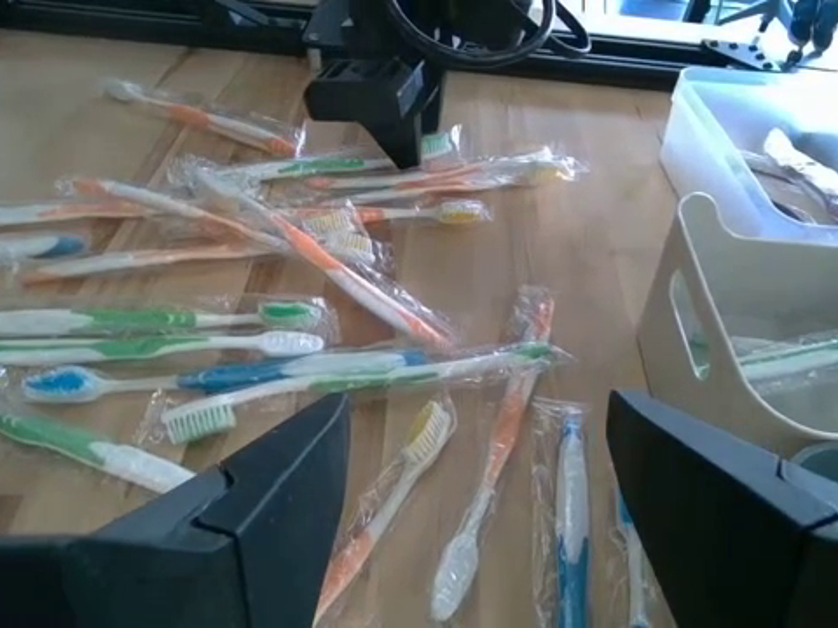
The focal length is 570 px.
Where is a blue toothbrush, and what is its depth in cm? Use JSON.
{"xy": [65, 384], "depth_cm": 25.1}
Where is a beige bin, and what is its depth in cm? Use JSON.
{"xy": [751, 288], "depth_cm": 31.8}
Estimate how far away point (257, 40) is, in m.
0.51
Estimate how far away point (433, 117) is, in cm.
40.7
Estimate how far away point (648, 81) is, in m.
0.53
